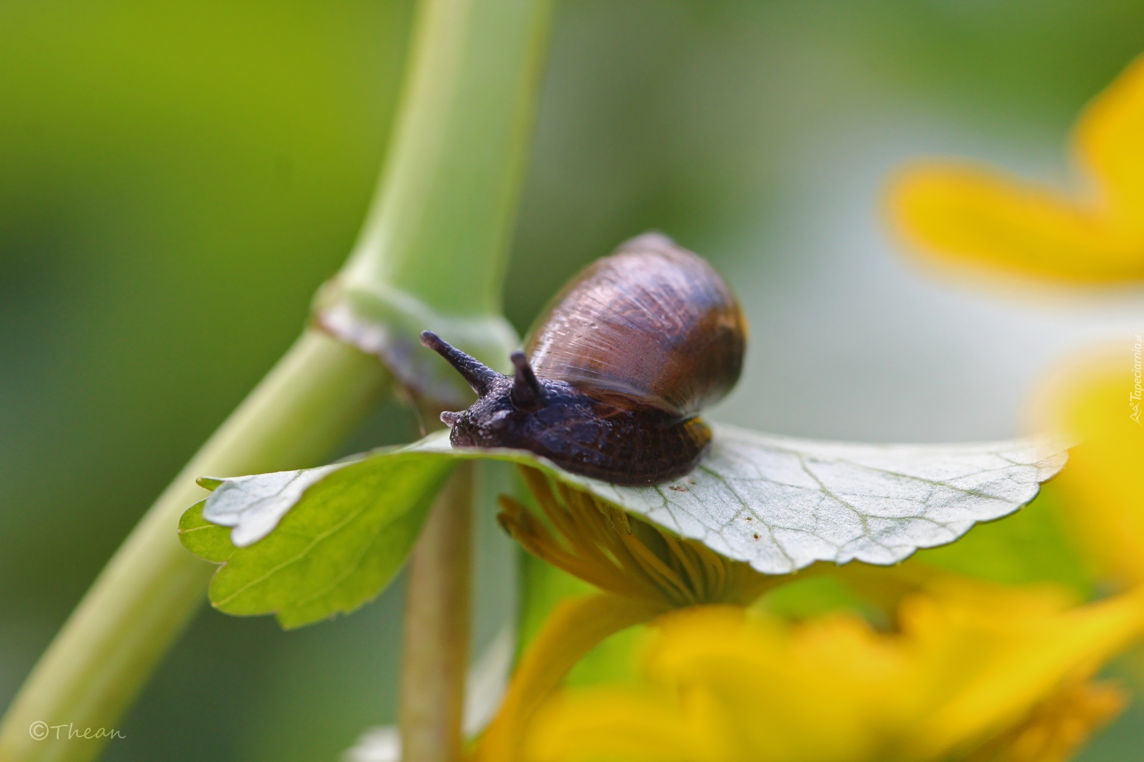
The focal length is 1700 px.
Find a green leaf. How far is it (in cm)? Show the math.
Pixel: (706, 508)
Edge pixels: (184, 536), (1063, 460)
Size in the image = sqrt((1063 - 184)**2 + (536 - 460)**2) = 882 px
True size ~ 3.6 cm
Depth = focal length * true size / size in the image = 1700 * 3.6 / 882 = 6.9 cm
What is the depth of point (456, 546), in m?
0.080
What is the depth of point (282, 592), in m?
0.072
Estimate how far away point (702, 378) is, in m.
0.086
